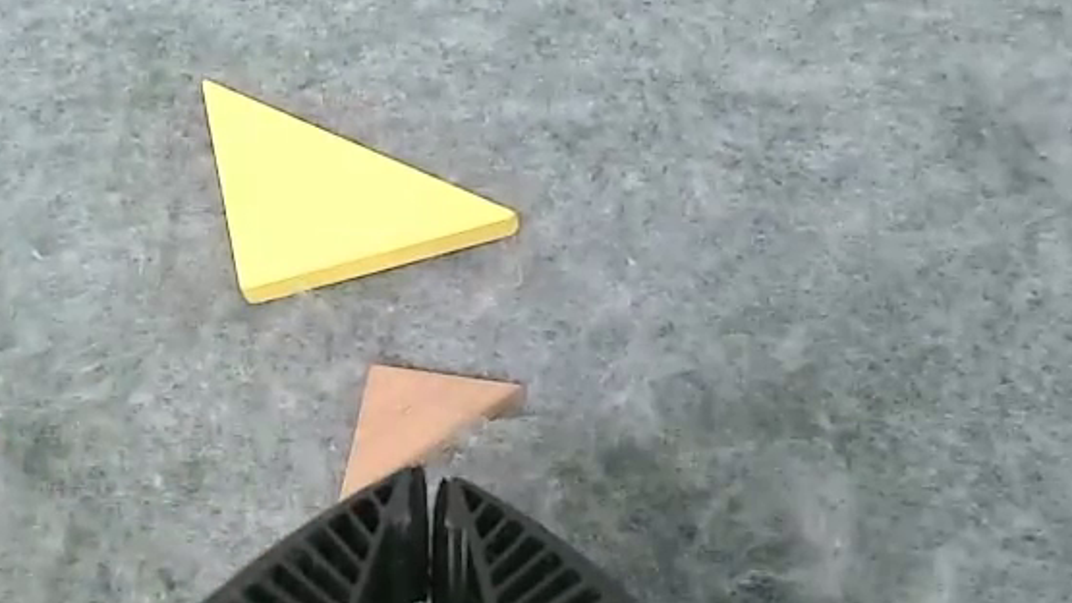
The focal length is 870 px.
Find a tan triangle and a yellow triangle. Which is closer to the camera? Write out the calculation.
Tan triangle: pixel (420, 422), depth ≈ 19.7 cm
Yellow triangle: pixel (331, 194), depth ≈ 22.3 cm
Comparison: 19.7 < 22.3
Closer: tan triangle
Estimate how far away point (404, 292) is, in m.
0.22
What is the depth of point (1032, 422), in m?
0.20
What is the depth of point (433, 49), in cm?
25.1
